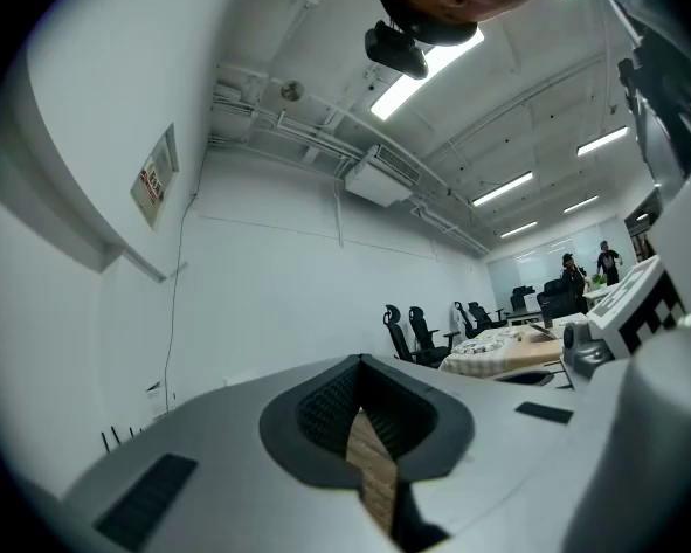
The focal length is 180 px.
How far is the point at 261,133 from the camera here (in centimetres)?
154.1

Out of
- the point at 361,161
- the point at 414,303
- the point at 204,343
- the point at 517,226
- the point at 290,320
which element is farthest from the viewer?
the point at 517,226

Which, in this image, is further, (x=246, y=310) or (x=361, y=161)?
(x=361, y=161)

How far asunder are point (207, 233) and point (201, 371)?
1.152 m

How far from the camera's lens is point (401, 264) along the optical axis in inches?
105.62

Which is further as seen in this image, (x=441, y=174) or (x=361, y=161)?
(x=441, y=174)

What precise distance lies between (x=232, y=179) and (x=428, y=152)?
258.3 cm

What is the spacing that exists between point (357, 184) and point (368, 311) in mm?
1614

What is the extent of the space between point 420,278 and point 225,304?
2.772 meters

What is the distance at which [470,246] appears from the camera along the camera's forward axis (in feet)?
14.407

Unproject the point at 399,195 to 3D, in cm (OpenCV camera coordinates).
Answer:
(75.8, -115.2, 230.9)

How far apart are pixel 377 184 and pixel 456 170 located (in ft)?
6.154

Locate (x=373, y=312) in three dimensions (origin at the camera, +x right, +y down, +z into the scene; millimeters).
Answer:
(346, 452, 2152)

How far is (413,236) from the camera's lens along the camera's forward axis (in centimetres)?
307.7

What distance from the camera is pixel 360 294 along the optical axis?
2107mm

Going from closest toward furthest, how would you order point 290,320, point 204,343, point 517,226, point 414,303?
point 204,343
point 290,320
point 414,303
point 517,226

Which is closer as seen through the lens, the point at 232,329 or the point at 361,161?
the point at 232,329

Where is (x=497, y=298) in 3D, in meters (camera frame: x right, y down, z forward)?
(5.126, 0.784, 4.807)

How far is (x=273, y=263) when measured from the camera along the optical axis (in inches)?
63.85

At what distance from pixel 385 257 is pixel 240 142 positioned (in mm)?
2291

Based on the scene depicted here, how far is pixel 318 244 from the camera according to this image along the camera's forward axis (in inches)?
76.61

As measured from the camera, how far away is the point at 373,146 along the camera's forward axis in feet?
5.699

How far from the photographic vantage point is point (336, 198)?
2171 mm
